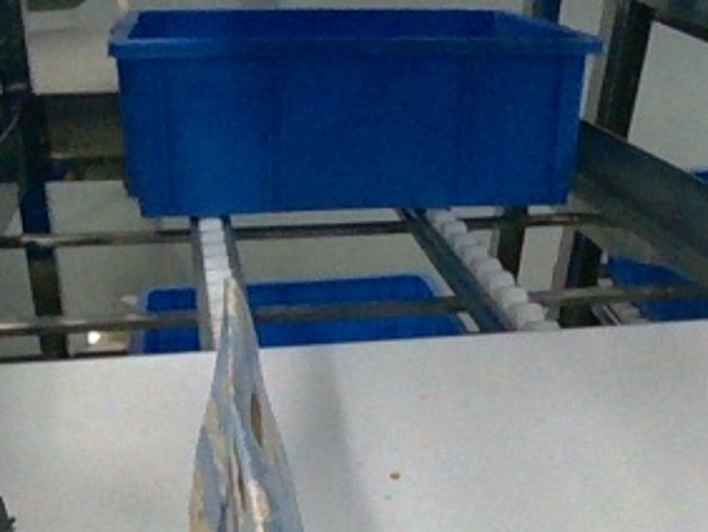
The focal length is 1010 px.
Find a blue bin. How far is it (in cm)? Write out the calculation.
Pixel: (257, 111)
Edge pixels: (124, 112), (576, 112)
Size in pixels = 576 - 124 = 452 px
True size ≈ 44.0 cm
Distance from the camera = focal length × true size / size in pixels = 1010 × 44.0 / 452 = 98.3 cm
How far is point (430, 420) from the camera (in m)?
0.532
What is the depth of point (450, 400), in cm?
54.7
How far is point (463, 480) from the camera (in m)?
0.496
